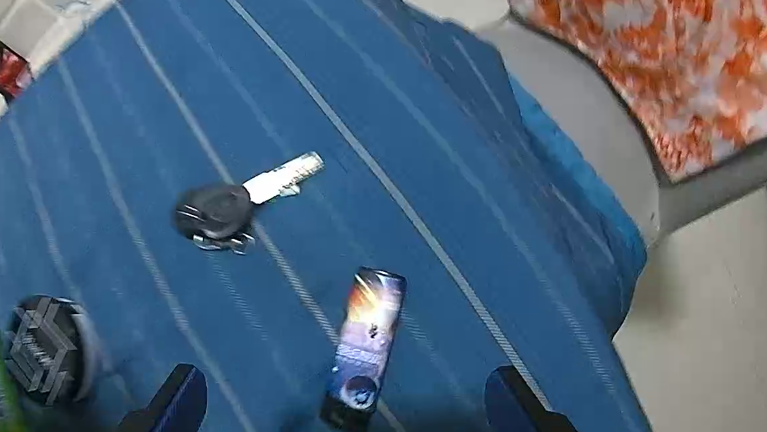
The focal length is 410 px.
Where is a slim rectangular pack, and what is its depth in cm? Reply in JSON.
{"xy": [366, 347], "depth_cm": 19.3}
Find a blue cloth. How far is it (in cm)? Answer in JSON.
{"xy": [227, 74], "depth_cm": 22.9}
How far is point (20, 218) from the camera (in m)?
0.251
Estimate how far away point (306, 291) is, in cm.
21.0
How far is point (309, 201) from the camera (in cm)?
21.4
